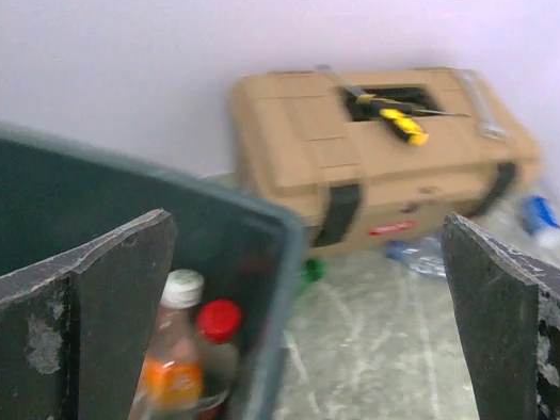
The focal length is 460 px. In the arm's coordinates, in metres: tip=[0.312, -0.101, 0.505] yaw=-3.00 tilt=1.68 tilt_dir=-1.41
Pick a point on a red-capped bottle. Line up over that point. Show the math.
Red-capped bottle: at (218, 322)
Spot straight below the gripper: (250, 391)
Offset right in the picture ≈ -0.025 m
Offset up in the picture ≈ 0.087 m
Picture right, in the arm's axes = (cos(yaw), sin(yaw)) = (cos(-3.00), sin(-3.00)) = (-0.990, -0.141)
Picture up, in the arm's axes = (-sin(yaw), cos(yaw)) = (0.141, -0.990)
Move = offset right × picture right + offset up × picture up = -0.025 × (-0.990, -0.141) + 0.087 × (0.141, -0.990) = (0.037, -0.083) m
New position = tip + move = (0.312, -0.101) + (0.037, -0.083) = (0.349, -0.184) m
Distance to move = √(0.037² + (-0.083)²) = 0.091 m
Lined up before moving (within 0.02 m)? 0.091 ≥ 0.02, so no
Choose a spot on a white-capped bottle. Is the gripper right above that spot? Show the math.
White-capped bottle: at (176, 340)
Spot straight below the gripper: (250, 391)
Offset right in the picture ≈ -0.056 m
Offset up in the picture ≈ 0.076 m
Picture right, in the arm's axes = (cos(yaw), sin(yaw)) = (cos(-3.00), sin(-3.00)) = (-0.990, -0.141)
Picture up, in the arm's axes = (-sin(yaw), cos(yaw)) = (0.141, -0.990)
Move = offset right × picture right + offset up × picture up = -0.056 × (-0.990, -0.141) + 0.076 × (0.141, -0.990) = (0.066, -0.067) m
New position = tip + move = (0.312, -0.101) + (0.066, -0.067) = (0.378, -0.168) m
Distance to move = √(0.066² + (-0.067)²) = 0.094 m
Lined up (within 0.02 m)? 0.094 ≥ 0.02, so no
